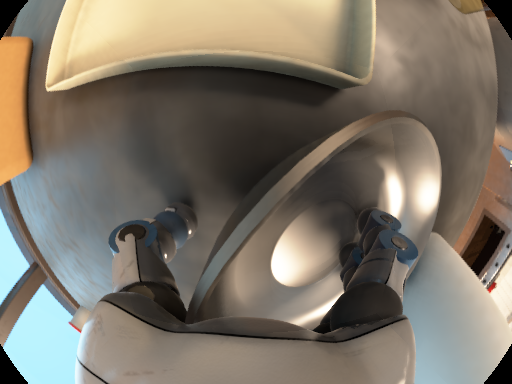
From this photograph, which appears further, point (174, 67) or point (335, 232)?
point (335, 232)

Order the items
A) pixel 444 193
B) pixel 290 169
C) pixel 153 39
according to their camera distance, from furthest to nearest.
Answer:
pixel 444 193 → pixel 153 39 → pixel 290 169

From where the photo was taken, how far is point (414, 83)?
0.237 ft

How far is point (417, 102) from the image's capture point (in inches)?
3.07

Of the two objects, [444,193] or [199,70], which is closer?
[199,70]

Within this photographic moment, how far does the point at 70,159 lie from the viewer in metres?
0.10

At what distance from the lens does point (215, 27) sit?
0.217 feet

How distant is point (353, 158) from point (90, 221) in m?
0.23

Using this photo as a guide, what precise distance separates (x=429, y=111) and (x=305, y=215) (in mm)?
127

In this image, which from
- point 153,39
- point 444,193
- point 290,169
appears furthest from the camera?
point 444,193

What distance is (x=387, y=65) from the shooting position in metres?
0.07

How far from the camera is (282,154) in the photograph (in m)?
0.10

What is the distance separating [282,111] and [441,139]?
139 mm

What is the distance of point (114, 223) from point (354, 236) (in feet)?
0.66

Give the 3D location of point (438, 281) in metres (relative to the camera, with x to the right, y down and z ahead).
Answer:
(0.145, 0.071, 0.076)

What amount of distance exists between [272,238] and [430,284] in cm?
14.1

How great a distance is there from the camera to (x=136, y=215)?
0.12 meters

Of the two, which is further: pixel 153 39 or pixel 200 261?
pixel 200 261

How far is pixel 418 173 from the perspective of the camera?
0.07 meters

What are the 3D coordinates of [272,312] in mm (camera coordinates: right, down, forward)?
(11, 81, 102)

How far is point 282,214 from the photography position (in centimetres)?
8.1

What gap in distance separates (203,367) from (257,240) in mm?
61

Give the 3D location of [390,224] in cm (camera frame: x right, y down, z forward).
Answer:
(7.3, 1.8, 7.7)
